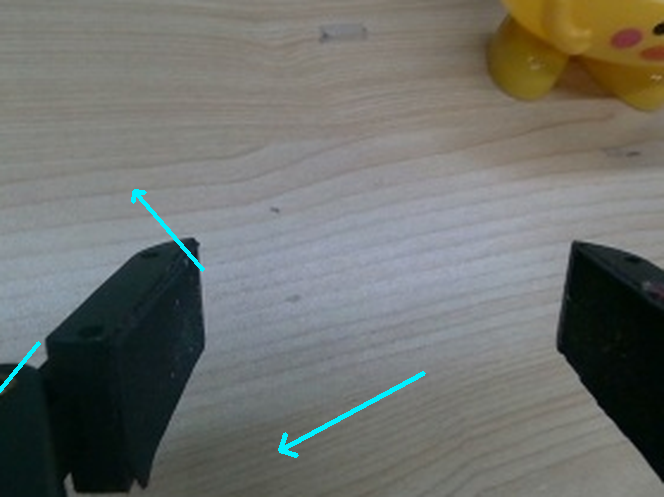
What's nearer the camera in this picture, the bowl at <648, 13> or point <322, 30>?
The bowl at <648, 13>
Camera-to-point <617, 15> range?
Around 17.2 cm
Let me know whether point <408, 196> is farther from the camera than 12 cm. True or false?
True
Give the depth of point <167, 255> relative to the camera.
Around 8.9 cm
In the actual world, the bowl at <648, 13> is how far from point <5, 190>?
Around 21.0 cm
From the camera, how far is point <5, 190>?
Around 14.8 cm
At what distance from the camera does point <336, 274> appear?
Around 15.9 cm
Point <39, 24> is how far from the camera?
Around 18.0 cm
